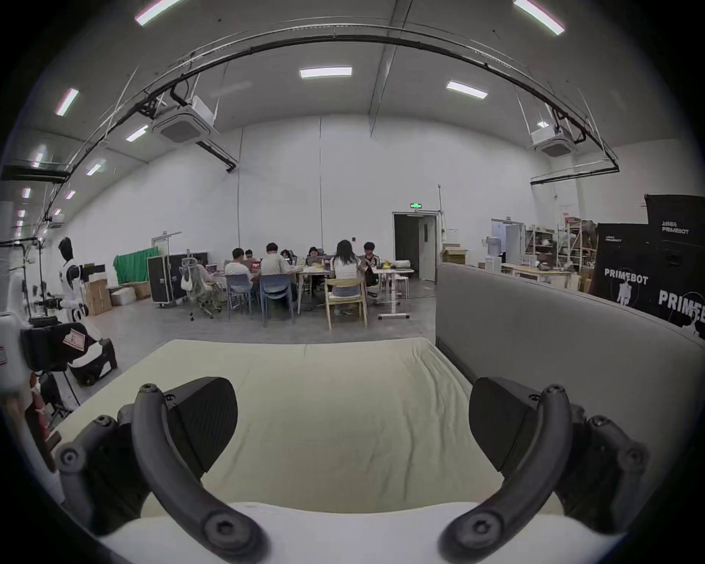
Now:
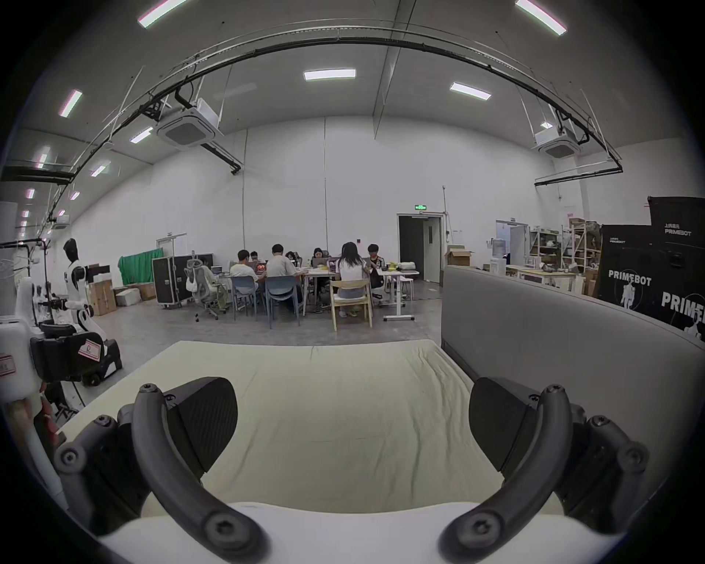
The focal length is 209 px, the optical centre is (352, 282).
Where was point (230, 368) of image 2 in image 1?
[225, 367]
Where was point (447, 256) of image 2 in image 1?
[442, 255]
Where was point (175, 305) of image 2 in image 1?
[170, 304]
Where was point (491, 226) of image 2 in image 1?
[486, 224]
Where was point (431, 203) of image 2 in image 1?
[426, 201]
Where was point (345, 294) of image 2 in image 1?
[340, 292]
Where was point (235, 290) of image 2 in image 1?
[229, 289]
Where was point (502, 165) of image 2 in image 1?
[498, 164]
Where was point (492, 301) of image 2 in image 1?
[487, 298]
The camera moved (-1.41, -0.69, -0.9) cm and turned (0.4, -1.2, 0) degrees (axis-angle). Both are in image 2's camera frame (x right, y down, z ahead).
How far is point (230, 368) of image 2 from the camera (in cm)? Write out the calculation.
Same point in image 1: (225, 367)
Lens distortion: too large to triangulate
Depth ≈ 100.9 cm
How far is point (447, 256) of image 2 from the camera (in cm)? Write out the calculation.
Same point in image 1: (442, 255)
Lens distortion: small
With the camera's turn undone = (442, 255) rotated by (-0.4, 1.2, 0) degrees = (447, 256)
Disparity in x = 447 - 447 = 0 px, too small to triangulate
Depth ≈ 590.3 cm
